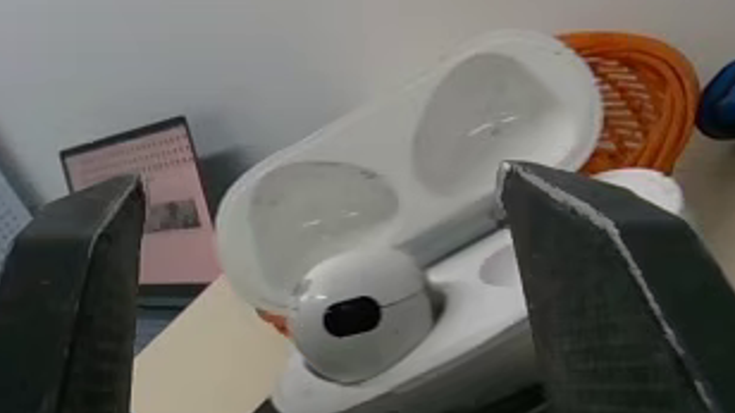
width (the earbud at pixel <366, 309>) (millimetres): 17
